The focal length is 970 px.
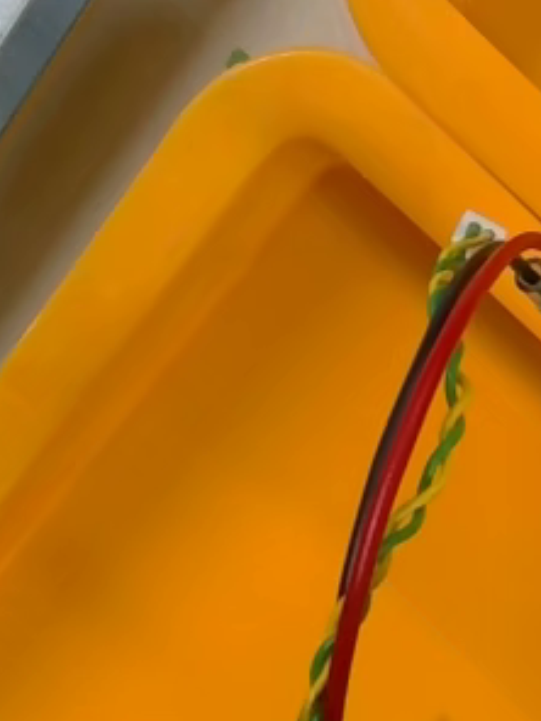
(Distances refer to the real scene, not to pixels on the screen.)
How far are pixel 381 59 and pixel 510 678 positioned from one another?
6.74 inches

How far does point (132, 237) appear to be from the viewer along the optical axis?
18.6 cm

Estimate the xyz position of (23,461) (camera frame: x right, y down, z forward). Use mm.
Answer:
(-51, 21, 200)

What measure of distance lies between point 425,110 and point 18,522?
15.3 centimetres

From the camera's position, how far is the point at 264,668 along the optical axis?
27.1cm

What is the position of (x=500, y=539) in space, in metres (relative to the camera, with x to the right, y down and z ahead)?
(0.062, 0.048, 0.251)

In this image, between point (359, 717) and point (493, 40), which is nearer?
point (493, 40)

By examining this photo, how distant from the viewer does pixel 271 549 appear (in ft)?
0.864

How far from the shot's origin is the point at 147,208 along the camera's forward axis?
0.605 ft

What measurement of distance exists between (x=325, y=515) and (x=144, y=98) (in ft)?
0.377

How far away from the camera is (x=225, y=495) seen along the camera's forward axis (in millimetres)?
263

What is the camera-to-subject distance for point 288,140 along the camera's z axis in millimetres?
177

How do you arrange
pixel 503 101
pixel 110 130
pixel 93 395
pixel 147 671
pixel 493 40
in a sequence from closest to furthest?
pixel 503 101 < pixel 93 395 < pixel 493 40 < pixel 110 130 < pixel 147 671

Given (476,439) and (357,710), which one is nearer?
(476,439)

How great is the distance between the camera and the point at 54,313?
0.192 m

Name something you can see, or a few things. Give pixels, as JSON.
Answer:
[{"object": "cable", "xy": [381, 527]}]

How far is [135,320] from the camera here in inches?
7.47

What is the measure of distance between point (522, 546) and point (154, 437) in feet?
0.339
